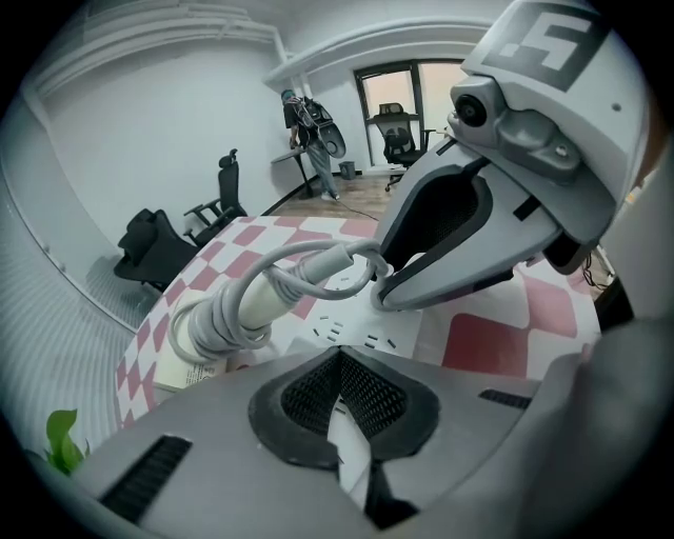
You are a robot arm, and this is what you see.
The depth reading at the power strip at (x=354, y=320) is 0.123 m.
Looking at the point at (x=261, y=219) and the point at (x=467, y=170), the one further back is the point at (x=261, y=219).
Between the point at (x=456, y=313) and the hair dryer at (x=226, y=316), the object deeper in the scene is the point at (x=456, y=313).
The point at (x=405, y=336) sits 0.105 m from the camera.
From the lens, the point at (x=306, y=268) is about 0.082 m away.
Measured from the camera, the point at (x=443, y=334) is 0.122 m away.
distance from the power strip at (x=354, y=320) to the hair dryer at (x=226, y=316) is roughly 0.090 m
